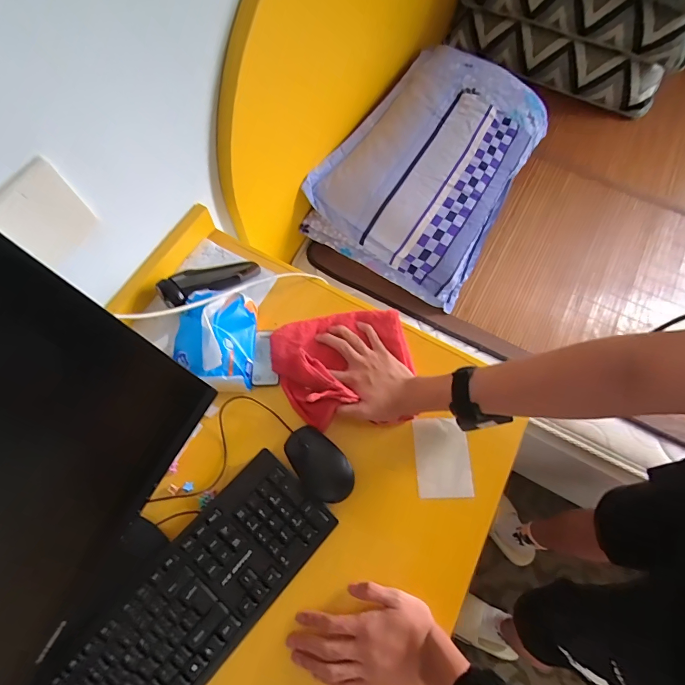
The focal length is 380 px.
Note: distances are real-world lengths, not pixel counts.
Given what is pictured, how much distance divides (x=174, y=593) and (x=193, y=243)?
19.50 inches

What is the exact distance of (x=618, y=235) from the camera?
1.02 meters

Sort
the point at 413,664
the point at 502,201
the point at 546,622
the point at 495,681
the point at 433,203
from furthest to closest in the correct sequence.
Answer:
the point at 502,201 → the point at 433,203 → the point at 546,622 → the point at 413,664 → the point at 495,681

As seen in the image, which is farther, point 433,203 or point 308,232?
point 308,232

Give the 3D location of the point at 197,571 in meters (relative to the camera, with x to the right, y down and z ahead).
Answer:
(-0.168, 0.264, 0.441)

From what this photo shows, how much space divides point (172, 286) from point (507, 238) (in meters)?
0.84

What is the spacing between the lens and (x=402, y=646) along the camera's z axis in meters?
0.41

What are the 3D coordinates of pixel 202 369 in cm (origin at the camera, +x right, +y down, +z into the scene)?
(-18.3, 3.5, 49.6)

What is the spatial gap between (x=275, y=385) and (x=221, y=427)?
93mm

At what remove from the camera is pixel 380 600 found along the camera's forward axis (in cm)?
43.3

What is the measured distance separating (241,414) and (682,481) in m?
0.68

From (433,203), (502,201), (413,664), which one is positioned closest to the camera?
(413,664)

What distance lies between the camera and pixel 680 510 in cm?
56.6

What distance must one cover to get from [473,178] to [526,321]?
415 millimetres

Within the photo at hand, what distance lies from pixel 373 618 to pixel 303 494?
0.15 meters

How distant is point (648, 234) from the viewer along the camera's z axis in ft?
3.33

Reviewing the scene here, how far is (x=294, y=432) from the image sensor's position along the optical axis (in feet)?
1.73

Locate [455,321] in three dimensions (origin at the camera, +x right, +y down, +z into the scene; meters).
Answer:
(0.277, -0.051, 0.931)

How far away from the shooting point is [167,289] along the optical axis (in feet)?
1.81

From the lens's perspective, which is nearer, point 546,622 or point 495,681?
point 495,681

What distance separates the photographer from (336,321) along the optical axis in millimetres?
581

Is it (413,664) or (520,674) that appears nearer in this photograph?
(413,664)

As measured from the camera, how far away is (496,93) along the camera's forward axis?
937mm
